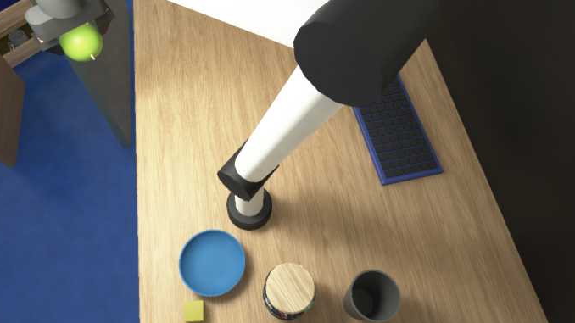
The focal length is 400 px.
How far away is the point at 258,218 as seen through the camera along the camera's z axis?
2.437ft

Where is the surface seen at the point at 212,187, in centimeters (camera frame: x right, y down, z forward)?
(-15.1, 5.3, 79.9)

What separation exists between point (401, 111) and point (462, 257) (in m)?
0.32

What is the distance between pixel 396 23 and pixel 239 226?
1.885 feet

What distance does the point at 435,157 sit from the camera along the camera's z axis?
0.85 m

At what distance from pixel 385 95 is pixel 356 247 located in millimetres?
350

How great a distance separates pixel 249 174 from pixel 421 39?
33.0 cm

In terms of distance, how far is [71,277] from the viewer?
58.94 inches

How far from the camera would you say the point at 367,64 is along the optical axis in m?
0.24

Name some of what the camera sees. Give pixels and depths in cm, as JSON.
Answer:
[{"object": "cup", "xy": [372, 297], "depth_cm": 72.3}, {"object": "block", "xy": [194, 311], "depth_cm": 66.7}, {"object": "jar", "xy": [288, 291], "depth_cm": 63.2}, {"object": "bowl", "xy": [211, 263], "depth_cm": 73.1}]

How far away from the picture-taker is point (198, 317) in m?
0.66

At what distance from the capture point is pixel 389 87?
920 mm

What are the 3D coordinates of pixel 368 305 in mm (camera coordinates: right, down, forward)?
(142, 255, 722)

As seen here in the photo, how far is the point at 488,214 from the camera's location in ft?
2.69

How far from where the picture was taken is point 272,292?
62.9 cm
